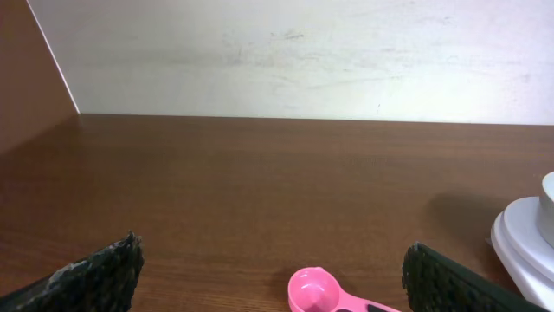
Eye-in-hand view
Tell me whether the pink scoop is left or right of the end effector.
Right.
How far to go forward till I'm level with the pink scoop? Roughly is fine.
103 millimetres.
